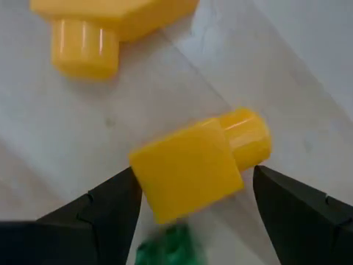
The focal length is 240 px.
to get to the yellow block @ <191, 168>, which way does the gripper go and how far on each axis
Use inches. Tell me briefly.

0.2 inches left, 0.4 inches up and 0.5 inches back to get there.

